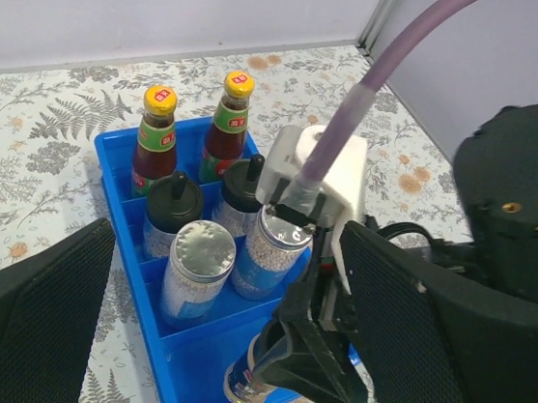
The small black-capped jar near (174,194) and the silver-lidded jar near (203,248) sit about 3.3 inches from each other.
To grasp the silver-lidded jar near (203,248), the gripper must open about 2.1 inches.
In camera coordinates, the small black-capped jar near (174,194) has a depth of 17.0 inches.
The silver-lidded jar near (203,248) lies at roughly 14.5 inches from the camera.
